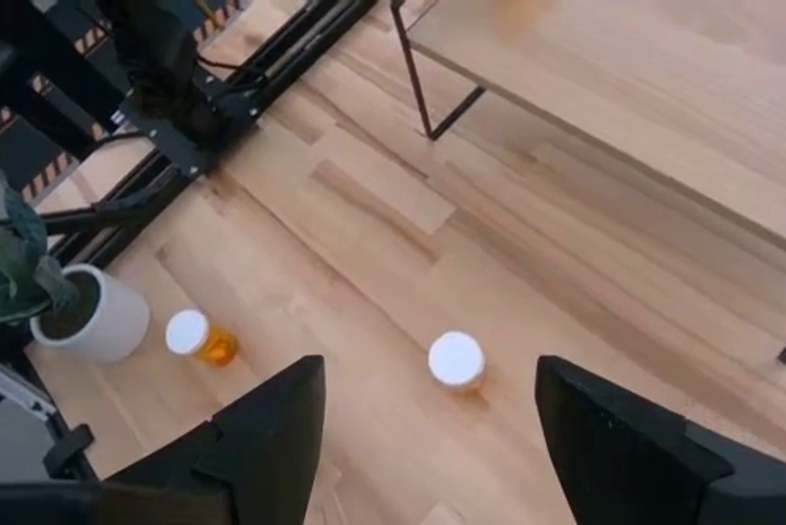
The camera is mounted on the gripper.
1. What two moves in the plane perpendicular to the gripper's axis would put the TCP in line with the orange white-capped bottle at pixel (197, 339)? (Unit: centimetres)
Shift 19.1 cm left and 16.2 cm down.
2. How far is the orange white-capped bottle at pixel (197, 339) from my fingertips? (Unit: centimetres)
I estimate 42.2 cm.
